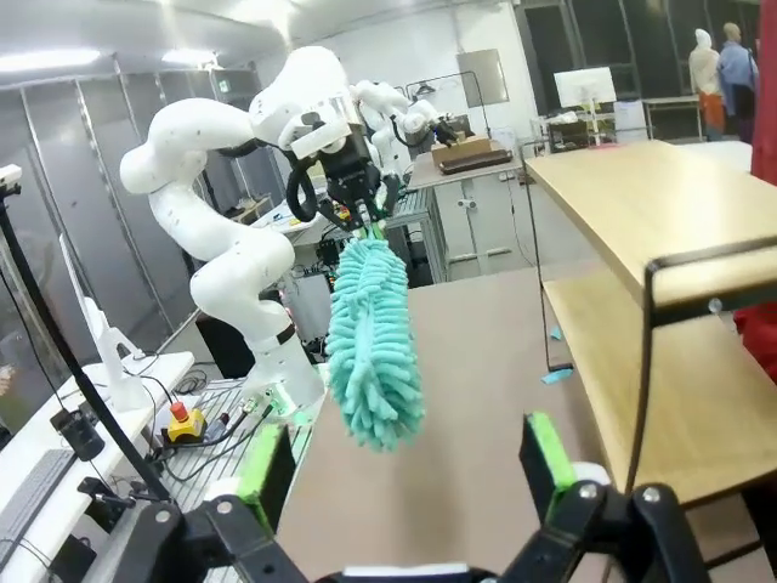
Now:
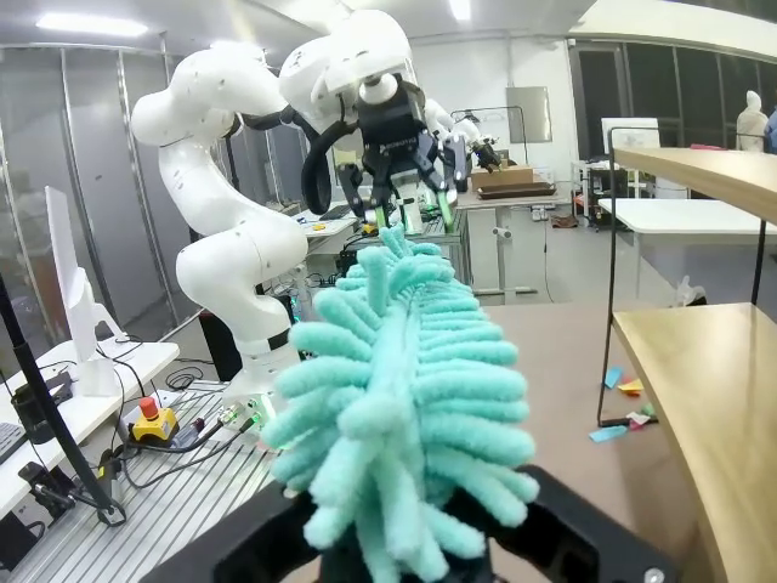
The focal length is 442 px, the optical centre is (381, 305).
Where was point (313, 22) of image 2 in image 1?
[260, 21]
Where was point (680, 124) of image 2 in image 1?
[634, 68]
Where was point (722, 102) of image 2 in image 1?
[674, 41]
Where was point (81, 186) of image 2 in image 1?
[62, 217]
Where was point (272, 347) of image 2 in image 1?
[281, 342]
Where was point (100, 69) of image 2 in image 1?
[59, 101]
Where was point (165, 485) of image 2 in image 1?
[206, 474]
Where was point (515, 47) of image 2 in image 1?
[460, 14]
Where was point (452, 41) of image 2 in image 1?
[396, 17]
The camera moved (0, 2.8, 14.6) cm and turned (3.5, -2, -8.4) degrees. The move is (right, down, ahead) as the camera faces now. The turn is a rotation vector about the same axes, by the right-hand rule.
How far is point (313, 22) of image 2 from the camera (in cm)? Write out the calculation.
Same point in image 1: (260, 21)
Lens distortion: too large to triangulate
Depth by eye ~ 362.4 cm
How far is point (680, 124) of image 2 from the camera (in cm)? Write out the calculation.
Same point in image 1: (634, 68)
Lens distortion: too large to triangulate
Depth by eye ~ 414.6 cm
